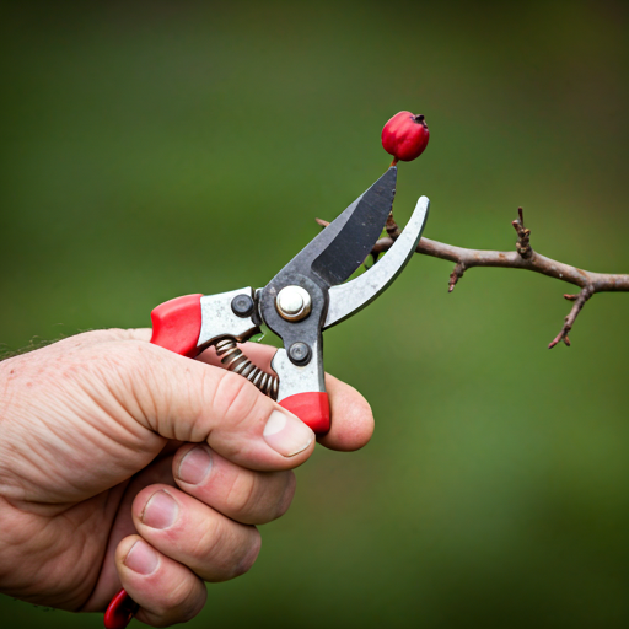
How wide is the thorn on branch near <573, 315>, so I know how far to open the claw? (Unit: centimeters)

0.3 centimeters.

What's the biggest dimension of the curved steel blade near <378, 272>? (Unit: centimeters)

4.9 centimeters.

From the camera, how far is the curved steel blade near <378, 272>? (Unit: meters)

0.267 meters.

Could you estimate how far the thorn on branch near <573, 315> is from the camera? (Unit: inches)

11.8 inches.

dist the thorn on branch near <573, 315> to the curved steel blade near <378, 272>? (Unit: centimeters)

7.6 centimeters.

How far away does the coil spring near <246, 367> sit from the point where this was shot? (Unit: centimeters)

26.7 centimeters.

